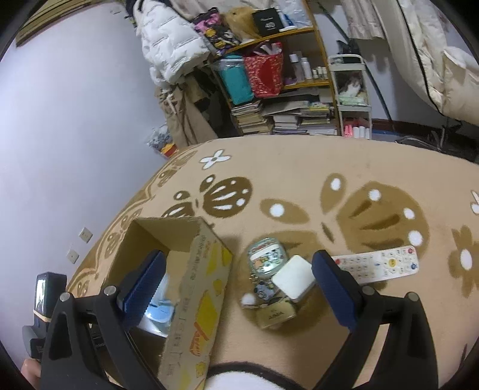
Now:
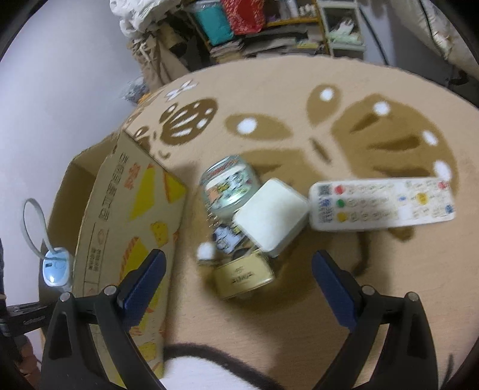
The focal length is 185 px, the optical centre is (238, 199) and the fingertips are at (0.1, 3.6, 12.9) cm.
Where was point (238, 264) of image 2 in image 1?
[272, 307]
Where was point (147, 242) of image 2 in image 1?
[211, 293]
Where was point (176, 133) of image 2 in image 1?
[218, 206]
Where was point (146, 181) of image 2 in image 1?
[213, 252]
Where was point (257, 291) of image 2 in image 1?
[285, 323]
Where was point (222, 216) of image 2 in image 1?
[263, 277]
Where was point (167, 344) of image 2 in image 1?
[213, 364]
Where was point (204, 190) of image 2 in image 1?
[250, 260]
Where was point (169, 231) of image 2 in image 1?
[222, 285]
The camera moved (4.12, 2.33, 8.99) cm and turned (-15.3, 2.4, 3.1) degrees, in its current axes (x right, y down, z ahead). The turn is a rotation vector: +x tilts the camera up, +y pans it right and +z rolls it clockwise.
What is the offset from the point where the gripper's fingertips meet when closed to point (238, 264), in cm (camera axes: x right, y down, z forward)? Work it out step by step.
Same point in image 1: (272, 307)
Lens distortion: too large to triangulate
Depth ≈ 14.5 cm
Right of the camera ≈ 0.0 cm
Down from the camera ≈ 5.3 cm
Offset = (right, down, depth) - fingertips = (0.0, 5.3, 14.5) - (0.1, 3.6, 12.9) = (-0.1, 1.7, 1.6) cm
Between the fingers? no
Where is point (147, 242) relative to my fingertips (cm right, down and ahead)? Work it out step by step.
Same point in image 1: (211, 293)
Lens distortion: too large to triangulate
Depth ≈ 14.5 cm
Right of the camera ≈ -7.9 cm
Down from the camera ≈ 3.7 cm
Offset = (right, down, depth) - fingertips = (-7.9, 3.7, 14.5) - (0.1, 3.6, 12.9) = (-8.0, 0.1, 1.6) cm
Between the fingers? no
